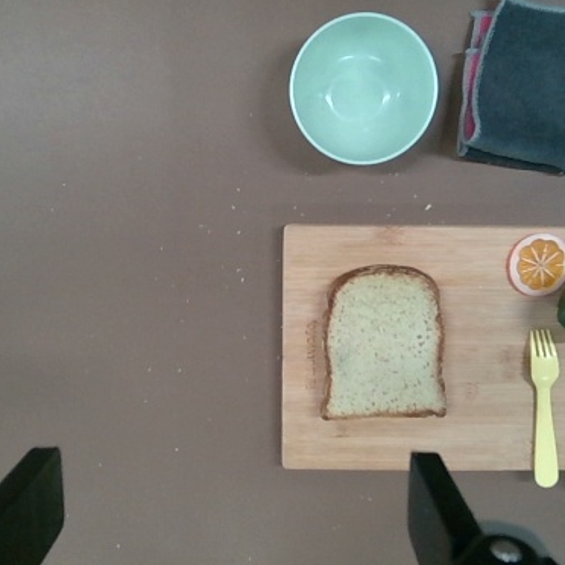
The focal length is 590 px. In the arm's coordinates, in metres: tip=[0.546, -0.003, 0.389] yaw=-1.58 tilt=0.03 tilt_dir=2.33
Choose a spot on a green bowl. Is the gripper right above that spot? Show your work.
Green bowl: at (365, 75)
Spot straight below the gripper: (272, 259)
Error right in the picture ≈ 0.083 m
Error up in the picture ≈ 0.162 m
Picture right, in the arm's axes = (cos(yaw), sin(yaw)) = (cos(-1.58), sin(-1.58)) = (-0.009, -1.000)
Picture up, in the arm's axes = (-sin(yaw), cos(yaw)) = (1.000, -0.009)
Move = error right × picture right + error up × picture up = 0.083 × (-0.009, -1.000) + 0.162 × (1.000, -0.009) = (0.161, -0.084) m
New position = tip + move = (0.546, -0.003) + (0.161, -0.084) = (0.707, -0.087) m
Distance to move = √(0.161² + (-0.084)²) = 0.182 m
Lined up (within 0.02 m)? 0.182 ≥ 0.02, so no
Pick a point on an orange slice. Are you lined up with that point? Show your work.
Orange slice: at (541, 260)
Spot straight below the gripper: (272, 259)
Error right in the picture ≈ 0.243 m
Error up in the picture ≈ -0.002 m
Picture right, in the arm's axes = (cos(yaw), sin(yaw)) = (cos(-1.58), sin(-1.58)) = (-0.009, -1.000)
Picture up, in the arm's axes = (-sin(yaw), cos(yaw)) = (1.000, -0.009)
Move = error right × picture right + error up × picture up = 0.243 × (-0.009, -1.000) + (-0.002) × (1.000, -0.009) = (-0.004, -0.243) m
New position = tip + move = (0.546, -0.003) + (-0.004, -0.243) = (0.542, -0.246) m
Distance to move = √((-0.004)² + (-0.243)²) = 0.243 m
Lined up (within 0.02 m)? 0.243 ≥ 0.02, so no
